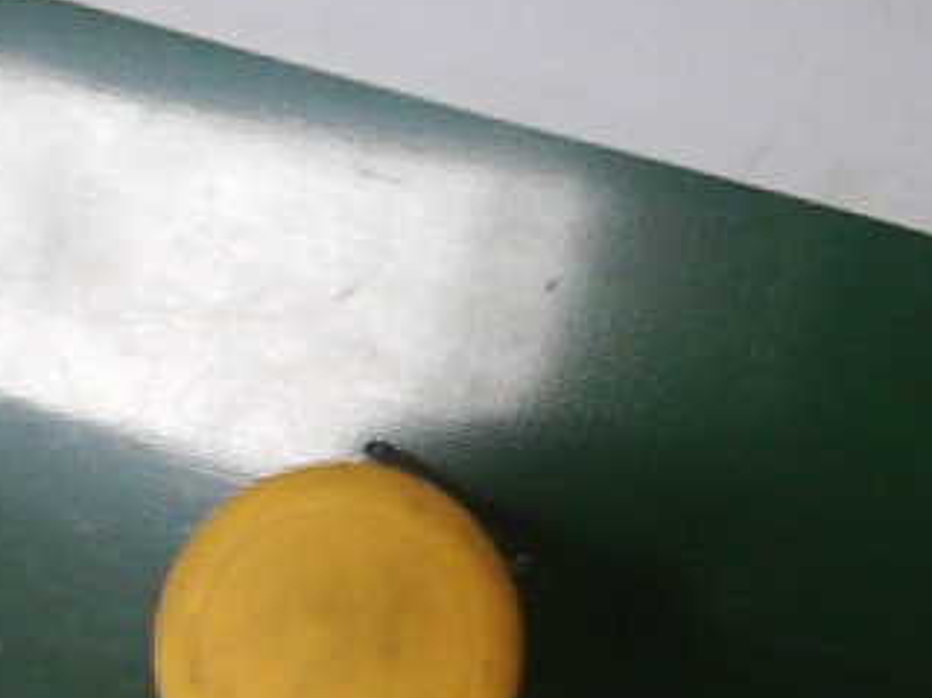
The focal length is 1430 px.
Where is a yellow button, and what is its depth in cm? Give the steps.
Position in the image: (337, 643)
Opposite edges: (156, 649), (521, 649)
Span in pixels = 521 − 156 = 365 px
Actual span ≈ 3.8 cm
Depth = focal length × actual span ÷ span in pixels = 1430 × 3.8 ÷ 365 = 14.9 cm
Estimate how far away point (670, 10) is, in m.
0.288
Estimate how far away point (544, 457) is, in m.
0.218
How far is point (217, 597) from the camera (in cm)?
14.9
